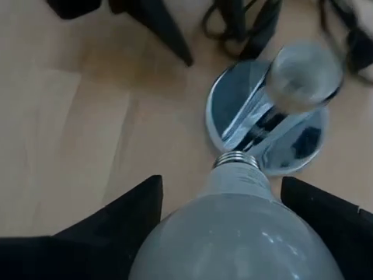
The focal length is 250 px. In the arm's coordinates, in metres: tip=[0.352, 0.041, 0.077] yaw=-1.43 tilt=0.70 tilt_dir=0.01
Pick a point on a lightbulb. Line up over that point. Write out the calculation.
Lightbulb: at (236, 226)
Where the gripper would land: (200, 202)
Offset right in the picture ~ -0.005 m (measured in the arm's xy plane; from this camera angle, the point appears right of the landing spot)
Offset up in the picture ~ -0.017 m
Picture right, in the arm's axes = (cos(yaw), sin(yaw)) = (cos(-1.43), sin(-1.43)) = (0.140, -0.990)
Picture up, in the arm's axes = (-sin(yaw), cos(yaw)) = (0.990, 0.140)
Move = offset right * picture right + offset up * picture up = -0.005 * (0.140, -0.990) + (-0.017) * (0.990, 0.140) = (-0.018, 0.003) m
Target = tip + move = (0.352, 0.041) + (-0.018, 0.003) = (0.334, 0.044) m
Length of the move = sqrt((-0.018)**2 + 0.003**2) = 0.018 m
Lined up to begin with (within 0.02 m)? 0.018 < 0.02, so yes
